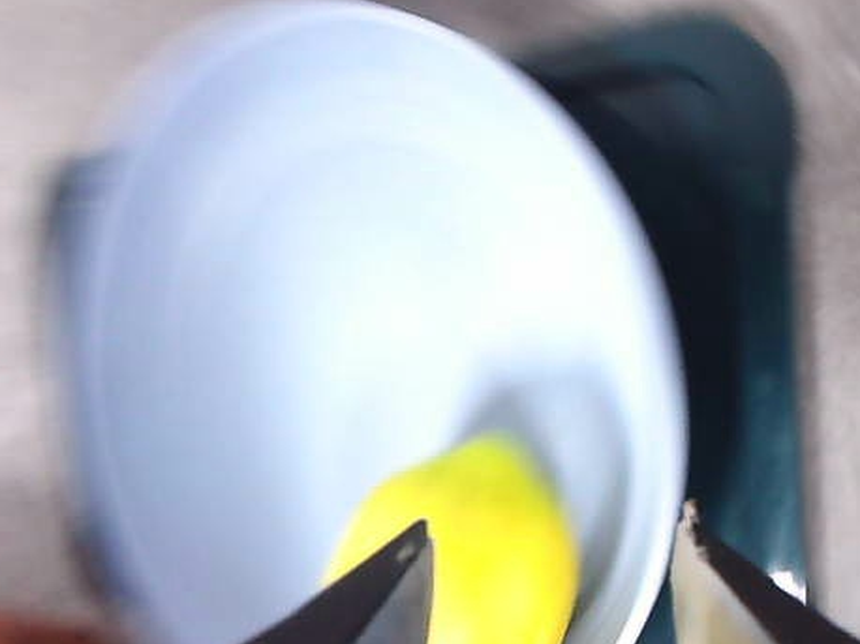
The end effector points straight at the lemon after shifting 1.7 cm left and 3.0 cm down.
The fingertips would come level with the lemon after a forward move of 4.1 cm.
